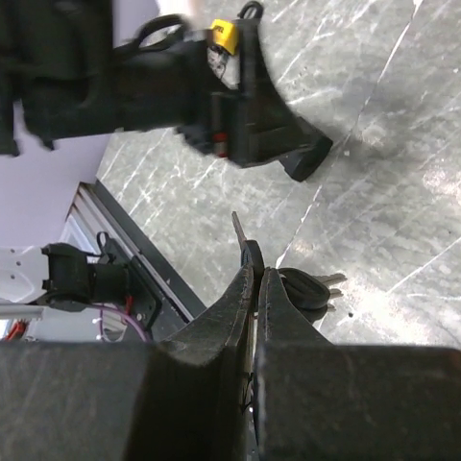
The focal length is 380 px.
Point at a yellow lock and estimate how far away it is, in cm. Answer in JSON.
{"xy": [224, 31], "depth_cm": 51.4}
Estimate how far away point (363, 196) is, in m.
0.374
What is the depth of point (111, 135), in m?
0.741
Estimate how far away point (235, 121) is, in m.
0.273
